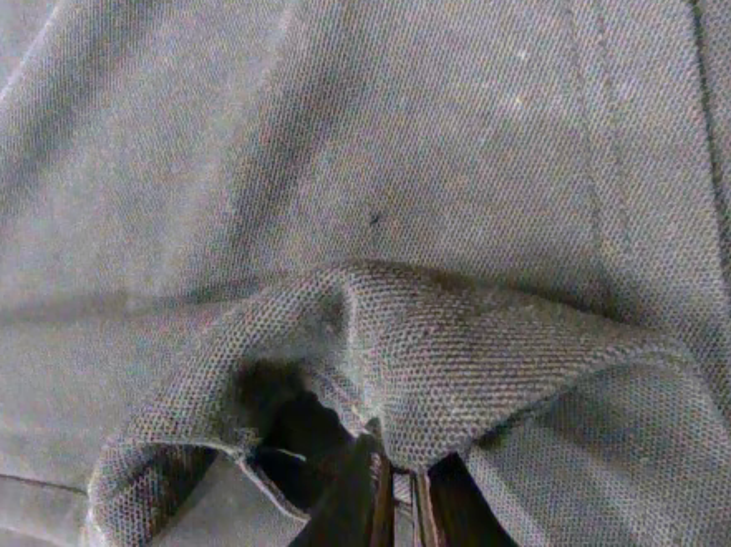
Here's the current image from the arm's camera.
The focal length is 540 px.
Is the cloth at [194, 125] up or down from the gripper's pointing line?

up

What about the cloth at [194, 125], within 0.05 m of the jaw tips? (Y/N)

N

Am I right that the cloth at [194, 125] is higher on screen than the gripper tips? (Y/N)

Y

